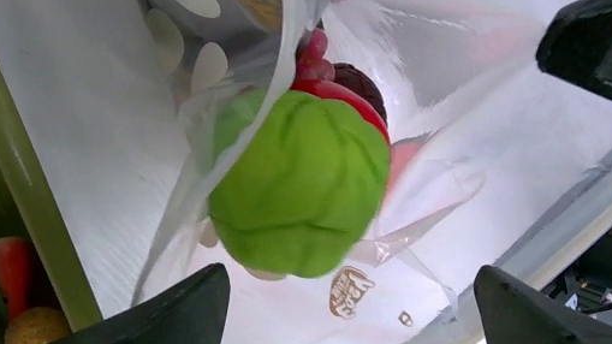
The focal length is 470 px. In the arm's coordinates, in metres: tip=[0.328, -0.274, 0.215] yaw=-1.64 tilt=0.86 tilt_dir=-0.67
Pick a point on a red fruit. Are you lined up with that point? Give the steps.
Red fruit: pixel (5, 259)
Where the gripper would land, going straight down: (299, 248)
Error right in the image ~ -0.098 m
Error up in the image ~ -0.011 m
Image right, in the arm's axes = (cos(yaw), sin(yaw)) = (cos(-1.64), sin(-1.64)) = (-0.069, -0.998)
Image up, in the arm's axes = (-sin(yaw), cos(yaw)) = (0.998, -0.069)
Move = error right * image right + error up * image up = -0.098 * (-0.069, -0.998) + (-0.011) * (0.998, -0.069) = (-0.004, 0.099) m
Goal = tip + move = (0.328, -0.274) + (-0.004, 0.099) = (0.324, -0.175) m
Length of the move = sqrt((-0.004)**2 + 0.099**2) = 0.099 m
Lined up (within 0.02 m)? 0.099 >= 0.02, so no
